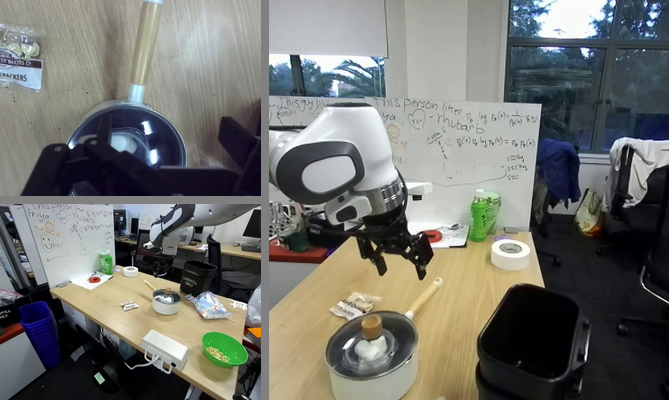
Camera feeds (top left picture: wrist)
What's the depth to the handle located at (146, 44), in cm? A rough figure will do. 25 centimeters.
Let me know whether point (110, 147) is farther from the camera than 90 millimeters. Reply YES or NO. YES.
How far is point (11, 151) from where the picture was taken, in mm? 329 millimeters.
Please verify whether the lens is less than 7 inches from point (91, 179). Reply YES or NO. YES.
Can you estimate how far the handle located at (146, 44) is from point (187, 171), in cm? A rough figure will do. 18 centimeters.
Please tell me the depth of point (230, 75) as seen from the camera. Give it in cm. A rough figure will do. 36 centimeters.
